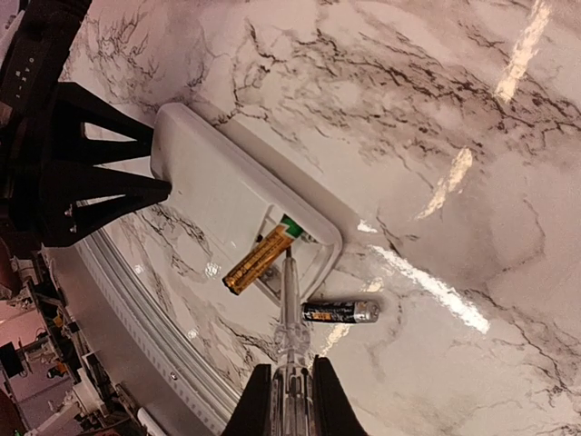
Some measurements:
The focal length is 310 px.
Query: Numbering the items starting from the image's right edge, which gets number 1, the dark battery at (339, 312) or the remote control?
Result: the dark battery
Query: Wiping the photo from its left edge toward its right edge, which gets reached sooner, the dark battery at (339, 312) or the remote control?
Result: the remote control
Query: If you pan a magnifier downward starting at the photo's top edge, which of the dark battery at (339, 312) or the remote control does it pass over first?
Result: the remote control
